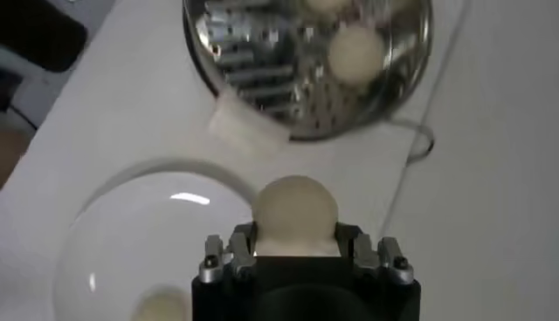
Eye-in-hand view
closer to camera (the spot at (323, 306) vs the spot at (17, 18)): The spot at (323, 306).
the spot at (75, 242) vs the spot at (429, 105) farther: The spot at (429, 105).
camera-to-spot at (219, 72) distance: 13.7 in.
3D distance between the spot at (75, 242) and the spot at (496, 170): 32.8 in.
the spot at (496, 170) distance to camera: 25.6 in.
